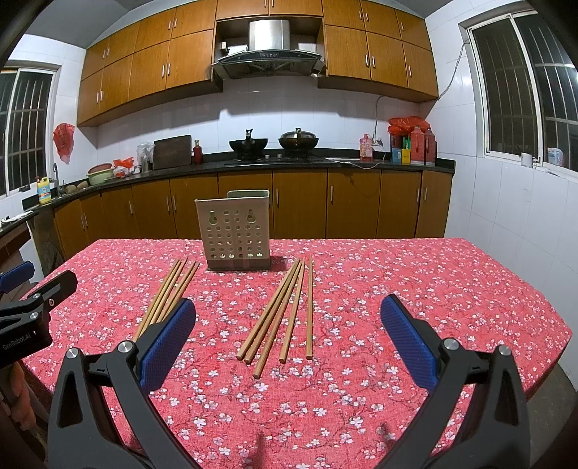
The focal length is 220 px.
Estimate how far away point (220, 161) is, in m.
1.843
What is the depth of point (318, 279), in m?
0.391
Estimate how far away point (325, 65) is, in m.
1.379
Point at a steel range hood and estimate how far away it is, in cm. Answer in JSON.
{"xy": [270, 56], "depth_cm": 126.0}
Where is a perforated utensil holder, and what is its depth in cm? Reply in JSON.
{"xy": [233, 223], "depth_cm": 38.6}
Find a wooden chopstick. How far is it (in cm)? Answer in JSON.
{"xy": [253, 333], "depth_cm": 26.3}
